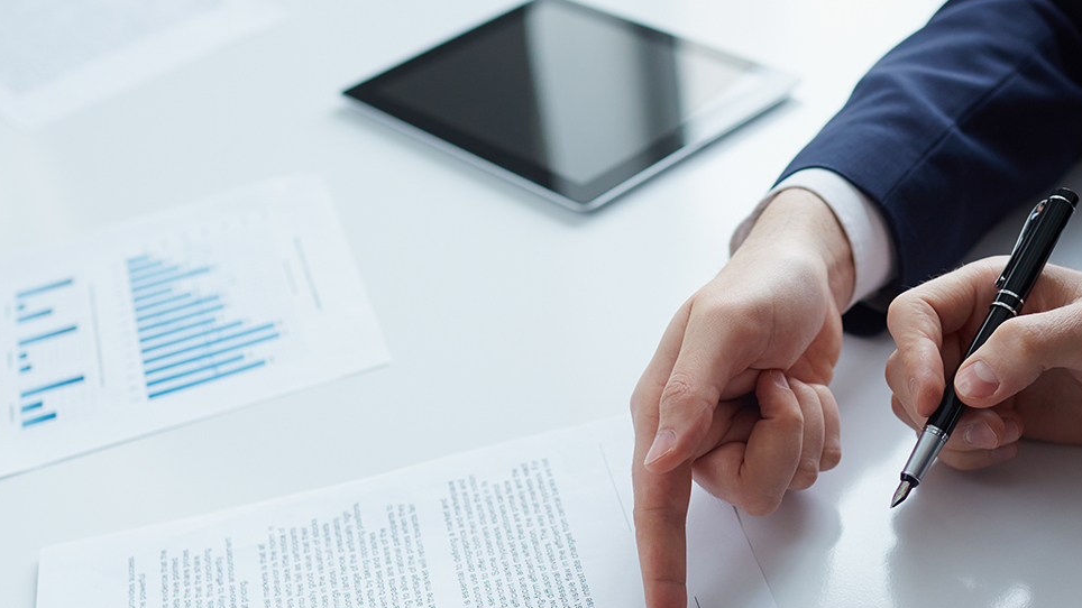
Tell me whether the black pen at pixel column 1000, row 312 is closer to the camera than the black tablet. True or false?

True

Tell me whether the surface at column 445, row 88 is closer to the camera than the surface at column 815, row 205. True or false?

False

Tell me whether the surface at column 332, row 250 is closer to the camera than the surface at column 122, row 491. True or false?

False

Measure the straight-line distance from the black tablet at pixel column 571, row 99 to the black pen at pixel column 1000, row 312. In millimetres, please. No need to be exact. Write numbers in words.

Three hundred twenty-six millimetres

